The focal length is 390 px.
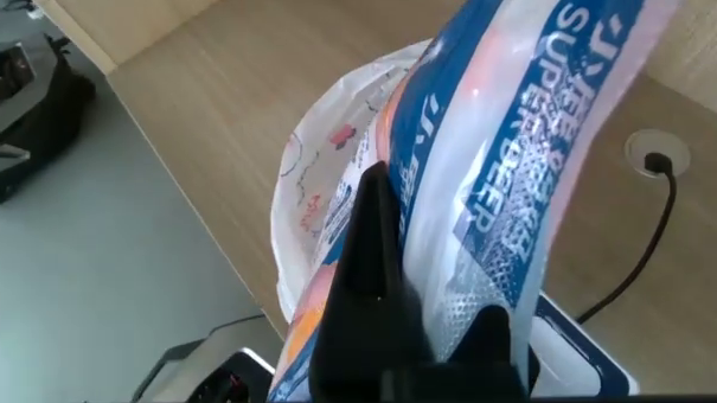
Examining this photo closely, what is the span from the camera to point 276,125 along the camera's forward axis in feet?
1.56

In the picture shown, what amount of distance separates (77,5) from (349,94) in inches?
15.52

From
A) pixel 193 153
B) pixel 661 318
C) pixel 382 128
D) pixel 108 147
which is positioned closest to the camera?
pixel 382 128

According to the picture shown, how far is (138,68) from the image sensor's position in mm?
568

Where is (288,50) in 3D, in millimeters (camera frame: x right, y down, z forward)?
(-94, -207, 527)

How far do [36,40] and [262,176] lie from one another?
5.126 ft

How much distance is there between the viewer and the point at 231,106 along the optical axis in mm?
501

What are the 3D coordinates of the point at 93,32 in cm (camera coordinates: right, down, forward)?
(-36.5, -23.3, 52.9)

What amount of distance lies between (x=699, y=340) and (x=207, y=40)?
659 millimetres

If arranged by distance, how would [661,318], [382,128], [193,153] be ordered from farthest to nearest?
[193,153] > [661,318] > [382,128]

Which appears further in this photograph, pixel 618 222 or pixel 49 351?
pixel 49 351

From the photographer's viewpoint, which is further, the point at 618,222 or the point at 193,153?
the point at 193,153

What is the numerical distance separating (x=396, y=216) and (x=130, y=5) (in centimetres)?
62.0

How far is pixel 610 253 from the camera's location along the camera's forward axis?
1.151 feet

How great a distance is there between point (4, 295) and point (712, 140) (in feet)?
5.85

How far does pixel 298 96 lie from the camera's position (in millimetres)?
488

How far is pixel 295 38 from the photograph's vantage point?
0.54 metres

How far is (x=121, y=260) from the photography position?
122.9cm

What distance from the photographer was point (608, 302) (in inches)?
13.08

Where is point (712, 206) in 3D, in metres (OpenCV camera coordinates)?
(0.328, 0.005, 0.351)

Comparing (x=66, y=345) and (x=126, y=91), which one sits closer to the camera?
(x=126, y=91)

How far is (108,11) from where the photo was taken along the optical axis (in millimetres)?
523

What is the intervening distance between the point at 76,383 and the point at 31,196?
2.429ft
